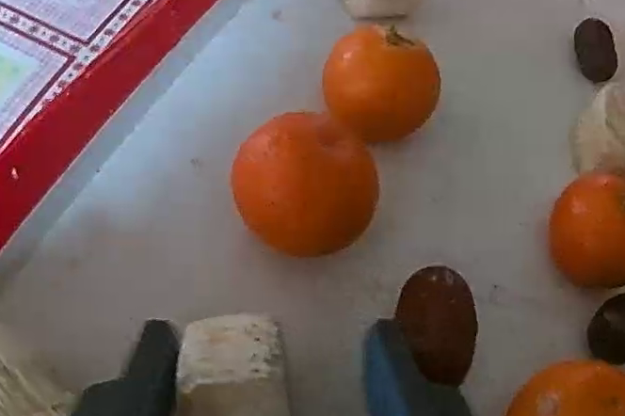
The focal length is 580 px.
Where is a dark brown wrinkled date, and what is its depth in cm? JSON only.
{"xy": [437, 326], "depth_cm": 11.8}
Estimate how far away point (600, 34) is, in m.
0.195
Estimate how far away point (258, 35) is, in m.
0.198
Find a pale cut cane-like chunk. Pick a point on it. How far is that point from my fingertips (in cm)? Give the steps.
Where the fingertips would meet: at (267, 336), depth ≈ 13.1 cm
Pale cut cane-like chunk: at (233, 388), depth ≈ 10.2 cm
Forward = object depth - fingertip depth = 10.2 - 13.1 = -2.9 cm
Right of the fingertips ≈ -0.6 cm
Down from the fingertips ≈ 0.3 cm
Distance = √(forward² + right² + down²) = √((-2.9)² + (-0.6)² + 0.3²) = 3.0 cm
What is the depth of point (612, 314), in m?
0.131
